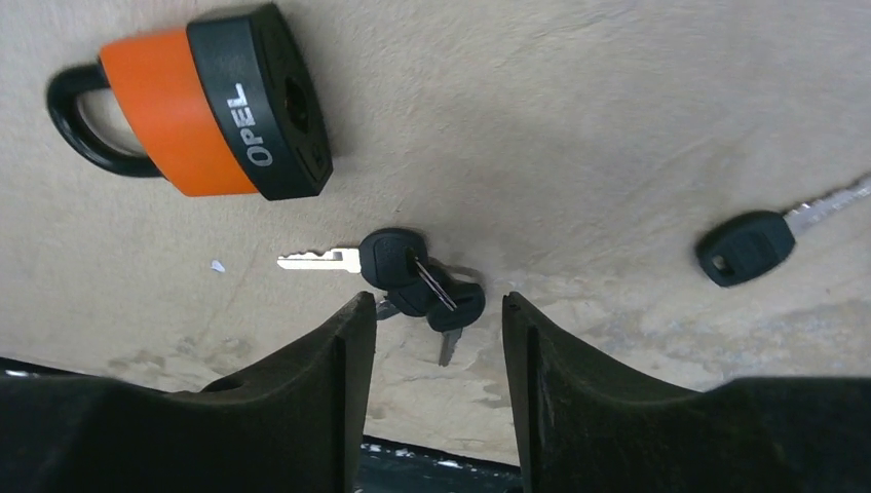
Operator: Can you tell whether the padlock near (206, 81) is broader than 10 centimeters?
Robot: nope
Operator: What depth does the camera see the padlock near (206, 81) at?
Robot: The distance between the lens and the padlock near (206, 81) is 9.8 centimeters.
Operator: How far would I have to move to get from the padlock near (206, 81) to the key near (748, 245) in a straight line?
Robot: The padlock near (206, 81) and the key near (748, 245) sit about 16.4 centimeters from each other.
